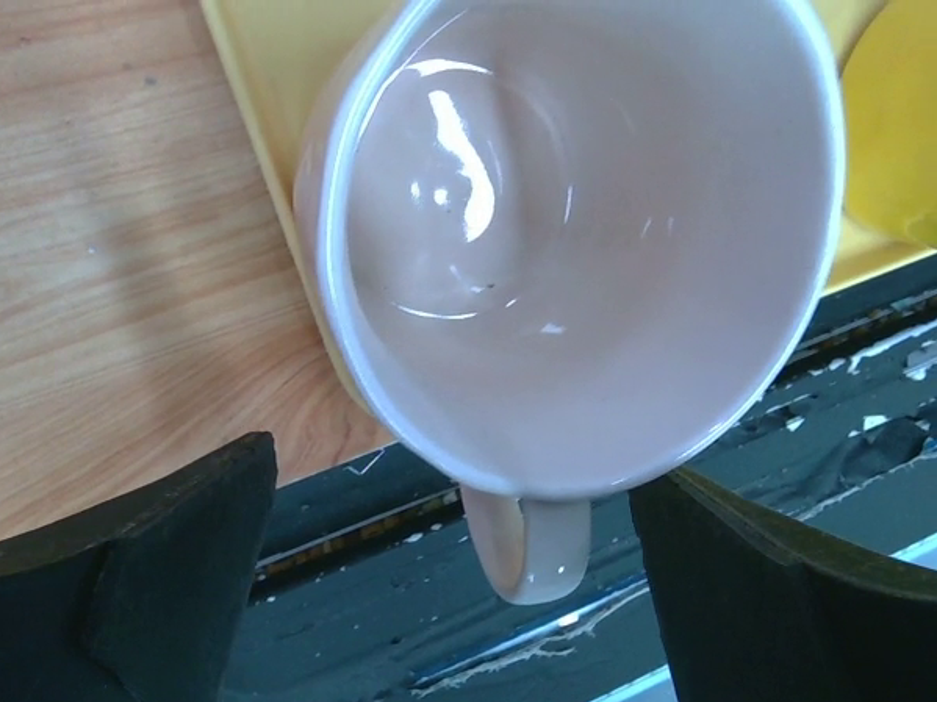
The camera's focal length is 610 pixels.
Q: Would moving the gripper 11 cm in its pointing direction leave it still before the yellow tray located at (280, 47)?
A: no
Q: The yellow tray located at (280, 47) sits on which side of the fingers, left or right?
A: left
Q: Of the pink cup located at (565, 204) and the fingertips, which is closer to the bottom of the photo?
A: the fingertips
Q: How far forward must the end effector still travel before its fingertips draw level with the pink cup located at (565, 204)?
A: 2.5 in
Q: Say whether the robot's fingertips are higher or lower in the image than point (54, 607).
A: higher
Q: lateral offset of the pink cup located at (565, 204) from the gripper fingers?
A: 1.2 in right
